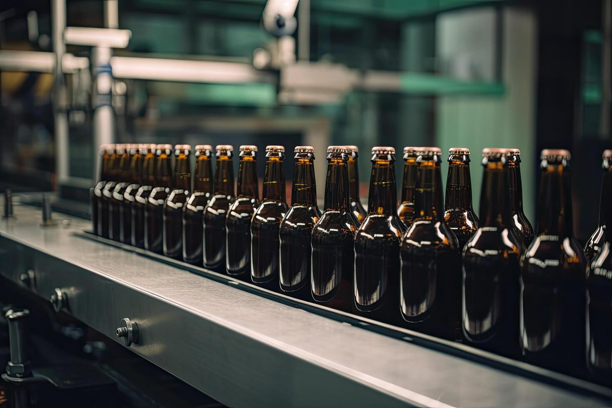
**How long is the brown glass beer bottle at pixel (553, 277) at its longest point, in inches?**
That's around 9.0 in.

**the brown glass beer bottle at pixel (553, 277), width
(in inches)**
About 2.6 in, judging by the image.

